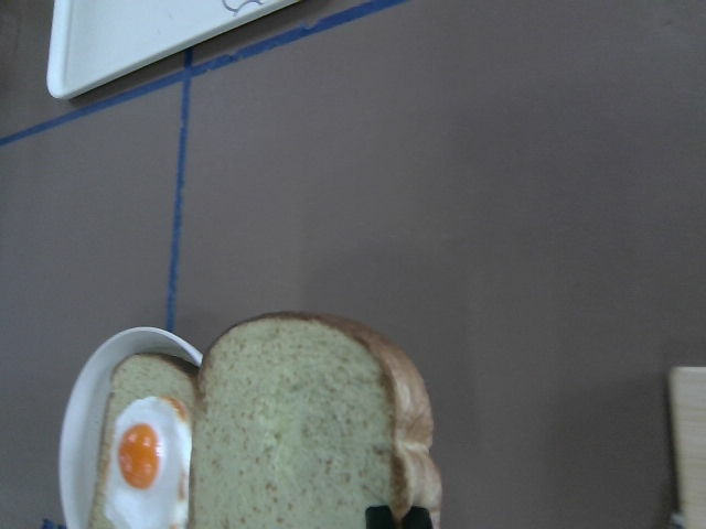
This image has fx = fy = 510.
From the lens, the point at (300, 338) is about 0.171 metres away.
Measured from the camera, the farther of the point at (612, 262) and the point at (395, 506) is the point at (612, 262).
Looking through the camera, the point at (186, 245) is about 0.412 metres away.
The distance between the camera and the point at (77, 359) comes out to 0.474 metres.
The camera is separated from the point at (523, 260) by 0.272 metres.
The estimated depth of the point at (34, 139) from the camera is 0.571 metres.
